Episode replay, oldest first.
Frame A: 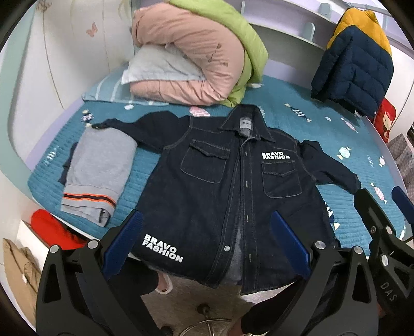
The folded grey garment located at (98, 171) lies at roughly 14.0 in from the camera.
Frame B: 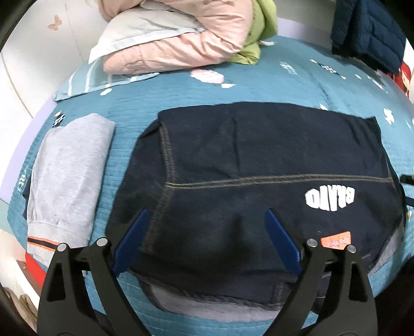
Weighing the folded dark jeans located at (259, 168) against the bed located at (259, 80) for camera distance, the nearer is the folded dark jeans.
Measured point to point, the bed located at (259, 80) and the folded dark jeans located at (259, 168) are 10.7 in apart.
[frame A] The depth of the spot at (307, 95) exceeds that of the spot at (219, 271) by 23.2 in.
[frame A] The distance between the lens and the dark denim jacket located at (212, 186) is 15.8 in.
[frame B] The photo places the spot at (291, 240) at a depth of 2.8 in.
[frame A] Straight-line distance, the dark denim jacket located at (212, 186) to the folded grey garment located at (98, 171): 12.2 in.
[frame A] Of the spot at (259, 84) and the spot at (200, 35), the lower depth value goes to the spot at (200, 35).
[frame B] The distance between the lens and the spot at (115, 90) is 14.9 in.
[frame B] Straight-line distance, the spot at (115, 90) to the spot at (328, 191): 21.4 in.
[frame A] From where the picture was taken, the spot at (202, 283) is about 11.3 in away.
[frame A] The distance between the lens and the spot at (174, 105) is 24.4 in.
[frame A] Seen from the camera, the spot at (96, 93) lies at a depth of 23.3 in.
